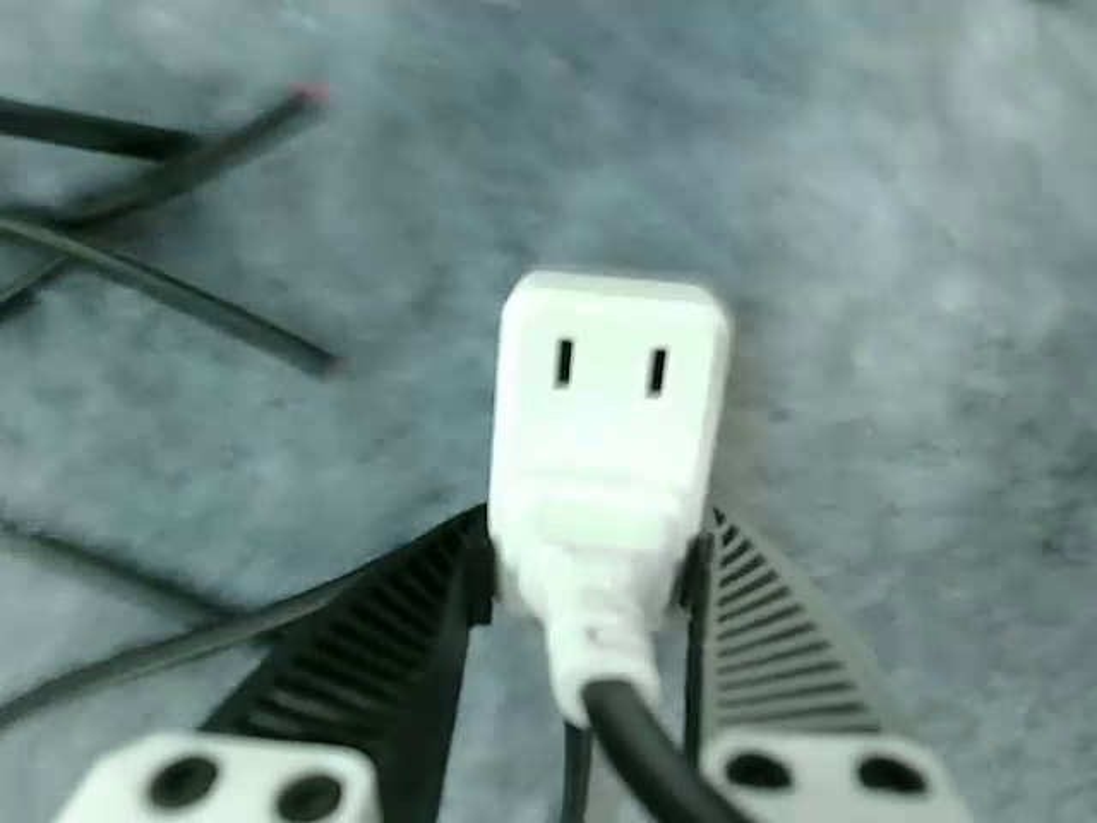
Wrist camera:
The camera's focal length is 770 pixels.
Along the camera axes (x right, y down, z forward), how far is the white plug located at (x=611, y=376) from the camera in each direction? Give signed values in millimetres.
8, -4, 101
